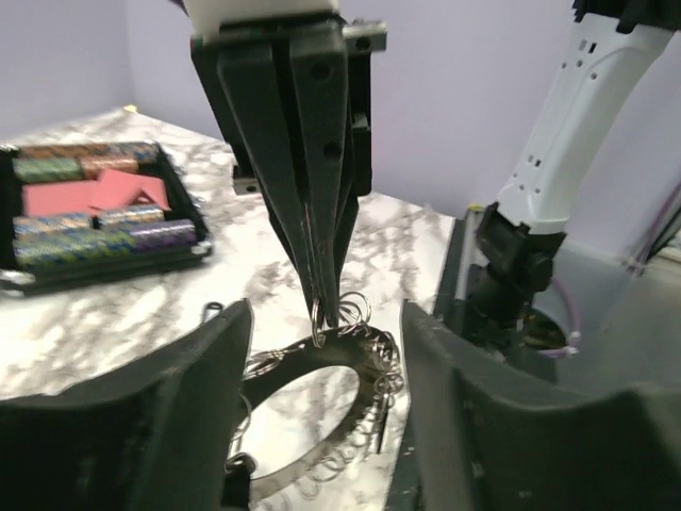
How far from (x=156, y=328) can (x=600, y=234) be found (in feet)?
2.359

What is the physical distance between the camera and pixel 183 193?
1.814 feet

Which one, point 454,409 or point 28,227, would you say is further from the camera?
point 28,227

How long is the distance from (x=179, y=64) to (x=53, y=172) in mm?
388

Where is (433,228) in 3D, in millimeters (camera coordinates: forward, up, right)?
(703, 54, 152)

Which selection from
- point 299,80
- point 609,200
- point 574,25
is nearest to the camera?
point 299,80

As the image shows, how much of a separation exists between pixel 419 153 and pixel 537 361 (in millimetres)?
429

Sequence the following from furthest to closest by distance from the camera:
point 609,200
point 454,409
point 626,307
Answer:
1. point 609,200
2. point 626,307
3. point 454,409

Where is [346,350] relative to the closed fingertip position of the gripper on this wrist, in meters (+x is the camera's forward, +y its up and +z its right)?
(0.061, -0.027, 0.008)

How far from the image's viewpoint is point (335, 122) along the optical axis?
0.558 feet

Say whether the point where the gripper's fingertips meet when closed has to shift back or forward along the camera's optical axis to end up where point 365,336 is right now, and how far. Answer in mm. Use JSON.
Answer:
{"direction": "forward", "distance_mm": 62}

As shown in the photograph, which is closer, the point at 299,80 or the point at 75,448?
the point at 75,448

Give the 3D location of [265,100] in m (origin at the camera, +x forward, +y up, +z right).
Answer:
(0.163, 0.063, -0.031)

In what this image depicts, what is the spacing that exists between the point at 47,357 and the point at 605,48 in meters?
0.541

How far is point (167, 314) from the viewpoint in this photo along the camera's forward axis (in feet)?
1.426

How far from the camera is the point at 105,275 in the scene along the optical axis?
443 mm

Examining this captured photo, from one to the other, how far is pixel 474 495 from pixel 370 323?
419 millimetres

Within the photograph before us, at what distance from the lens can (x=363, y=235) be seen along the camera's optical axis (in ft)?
2.096

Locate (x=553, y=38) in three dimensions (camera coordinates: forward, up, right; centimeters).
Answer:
(61.1, 32.8, 31.2)

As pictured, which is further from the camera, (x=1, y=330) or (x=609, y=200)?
(x=609, y=200)

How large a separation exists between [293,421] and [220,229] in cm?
30.8

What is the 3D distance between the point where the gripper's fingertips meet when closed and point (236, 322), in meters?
0.036

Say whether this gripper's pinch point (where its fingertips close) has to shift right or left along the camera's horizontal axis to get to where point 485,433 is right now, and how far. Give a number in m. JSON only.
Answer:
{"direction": "right", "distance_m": 0.027}

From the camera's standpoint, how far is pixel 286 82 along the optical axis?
16.4 centimetres

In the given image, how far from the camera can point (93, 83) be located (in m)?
0.779

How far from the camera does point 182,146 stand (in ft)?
2.510

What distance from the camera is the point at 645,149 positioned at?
0.637m
